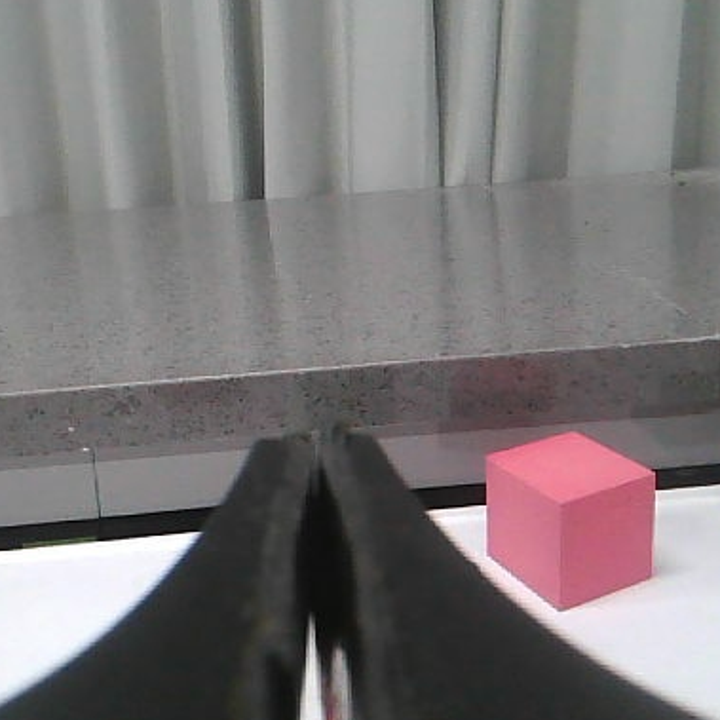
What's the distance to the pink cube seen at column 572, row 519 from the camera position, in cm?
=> about 44.8 cm
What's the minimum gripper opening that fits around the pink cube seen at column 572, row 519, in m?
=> about 0.084 m
